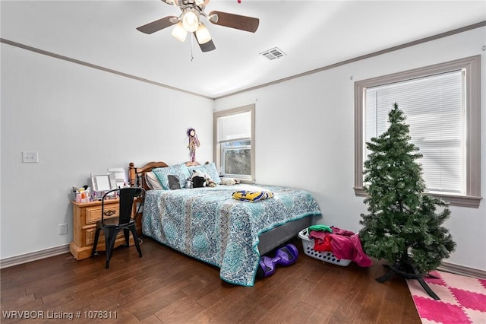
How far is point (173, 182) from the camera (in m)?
3.615
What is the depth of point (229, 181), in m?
4.205
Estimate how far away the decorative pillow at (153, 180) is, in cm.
362.9
